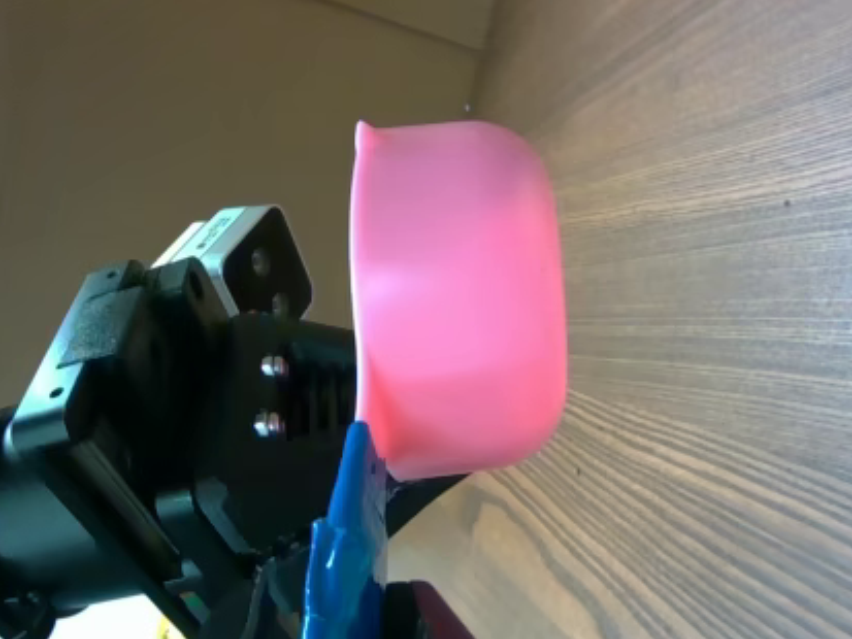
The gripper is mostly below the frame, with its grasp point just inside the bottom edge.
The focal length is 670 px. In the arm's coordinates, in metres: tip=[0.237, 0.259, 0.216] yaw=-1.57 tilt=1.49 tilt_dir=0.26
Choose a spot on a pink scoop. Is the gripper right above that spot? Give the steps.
Pink scoop: at (459, 312)
Where the gripper would land: right of the image
Error right in the image ≈ 0.028 m (measured parallel to the ground, though from here the point appears left of the landing spot)
Error up in the image ≈ 0.041 m
Image right, in the arm's axes = (cos(yaw), sin(yaw)) = (cos(-1.57), sin(-1.57)) = (0.001, -1.000)
Image up, in the arm's axes = (-sin(yaw), cos(yaw)) = (1.000, 0.001)
Move = error right × image right + error up × image up = 0.028 × (0.001, -1.000) + 0.041 × (1.000, 0.001) = (0.041, -0.028) m
Target = tip + move = (0.237, 0.259) + (0.041, -0.028) = (0.278, 0.231) m
Distance to move = √(0.041² + (-0.028)²) = 0.050 m
Lined up (within 0.02 m)? 0.050 ≥ 0.02, so no
